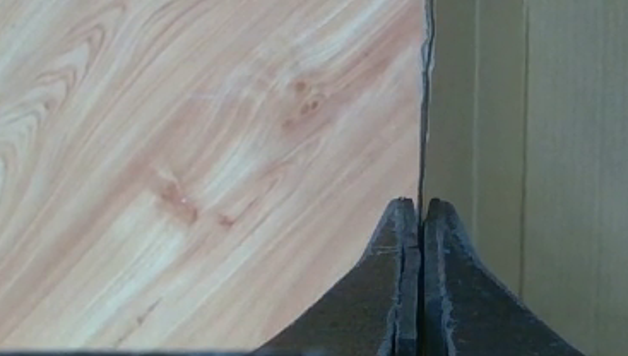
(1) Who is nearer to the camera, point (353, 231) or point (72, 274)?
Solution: point (353, 231)
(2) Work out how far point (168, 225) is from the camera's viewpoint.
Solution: 396 mm
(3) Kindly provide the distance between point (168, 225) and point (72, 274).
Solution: 71 mm
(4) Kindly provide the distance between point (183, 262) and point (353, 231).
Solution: 98 mm
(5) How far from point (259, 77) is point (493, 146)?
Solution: 132 mm
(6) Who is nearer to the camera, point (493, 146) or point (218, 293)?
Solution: point (493, 146)
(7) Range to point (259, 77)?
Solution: 364 mm
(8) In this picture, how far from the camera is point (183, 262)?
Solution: 393 mm
